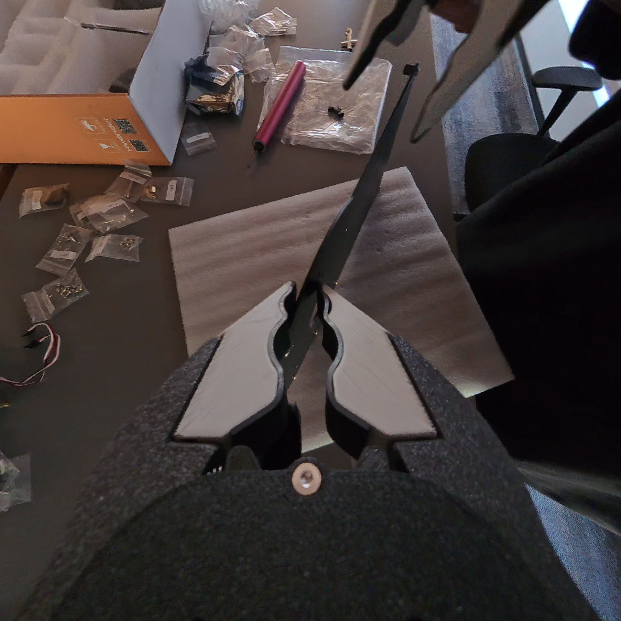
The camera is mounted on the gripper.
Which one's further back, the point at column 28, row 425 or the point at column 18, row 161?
The point at column 18, row 161.

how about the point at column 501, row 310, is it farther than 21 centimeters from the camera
Yep.

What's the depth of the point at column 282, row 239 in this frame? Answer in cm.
31 centimeters.

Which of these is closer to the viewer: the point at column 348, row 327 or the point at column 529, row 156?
The point at column 348, row 327.

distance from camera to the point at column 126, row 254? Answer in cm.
31 centimeters.

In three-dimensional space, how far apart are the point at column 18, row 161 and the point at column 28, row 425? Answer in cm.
35 centimeters.

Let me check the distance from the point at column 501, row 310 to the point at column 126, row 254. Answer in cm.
42 centimeters.

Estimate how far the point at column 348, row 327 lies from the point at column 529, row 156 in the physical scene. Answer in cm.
153 centimeters.

